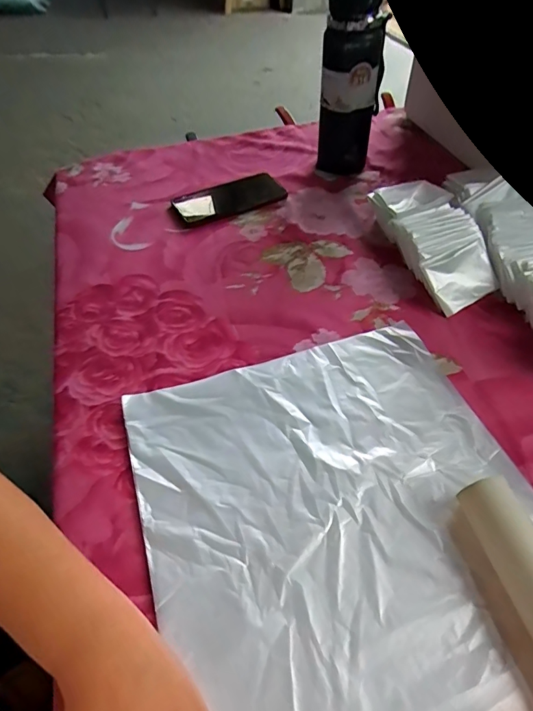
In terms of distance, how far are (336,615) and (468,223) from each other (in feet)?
1.46

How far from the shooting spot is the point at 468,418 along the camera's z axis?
1.317 feet

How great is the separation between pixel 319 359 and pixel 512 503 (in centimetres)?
21.1

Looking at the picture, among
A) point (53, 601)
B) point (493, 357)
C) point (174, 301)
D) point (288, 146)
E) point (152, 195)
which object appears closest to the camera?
point (53, 601)

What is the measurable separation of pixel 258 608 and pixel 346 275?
37.2cm

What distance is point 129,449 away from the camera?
0.39 m

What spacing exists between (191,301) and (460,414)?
31.2cm

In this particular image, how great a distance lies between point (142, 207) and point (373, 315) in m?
0.37

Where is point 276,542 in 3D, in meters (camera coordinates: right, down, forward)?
(0.008, 0.145, 0.339)

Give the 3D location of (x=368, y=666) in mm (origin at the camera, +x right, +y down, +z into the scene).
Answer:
(67, 204, 286)

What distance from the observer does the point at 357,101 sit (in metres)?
0.59

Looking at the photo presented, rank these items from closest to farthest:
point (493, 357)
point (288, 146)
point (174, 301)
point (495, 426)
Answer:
point (495, 426)
point (493, 357)
point (174, 301)
point (288, 146)

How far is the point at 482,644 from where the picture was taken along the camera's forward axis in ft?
0.96

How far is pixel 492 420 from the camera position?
0.40 meters

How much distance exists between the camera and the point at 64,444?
40.8 centimetres

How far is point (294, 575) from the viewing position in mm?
321

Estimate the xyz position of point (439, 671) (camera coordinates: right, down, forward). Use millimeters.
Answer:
(112, 205, 282)

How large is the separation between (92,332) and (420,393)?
35.5cm

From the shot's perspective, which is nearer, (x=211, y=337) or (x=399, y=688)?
(x=399, y=688)

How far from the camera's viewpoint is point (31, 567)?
0.26m

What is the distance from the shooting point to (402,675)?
0.28 metres

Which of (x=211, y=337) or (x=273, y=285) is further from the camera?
(x=273, y=285)

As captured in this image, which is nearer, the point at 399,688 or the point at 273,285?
the point at 399,688
